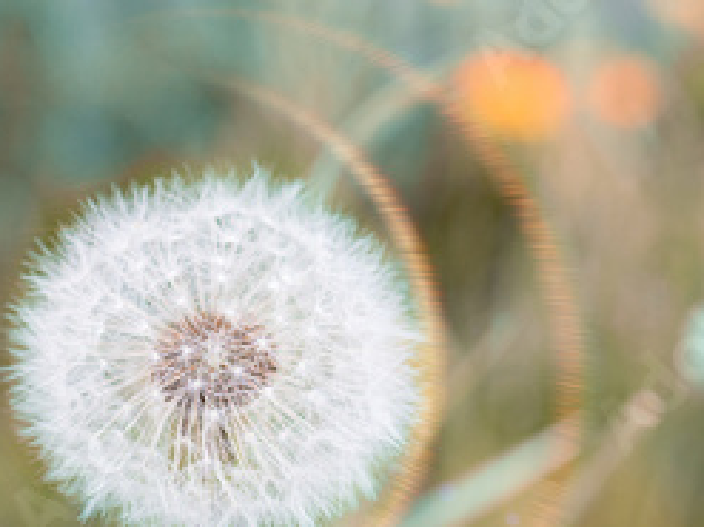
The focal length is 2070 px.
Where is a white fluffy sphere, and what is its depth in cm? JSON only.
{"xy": [215, 363], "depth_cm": 26.4}
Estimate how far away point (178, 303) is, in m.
0.27
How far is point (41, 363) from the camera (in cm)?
26.9
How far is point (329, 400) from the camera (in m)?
0.27
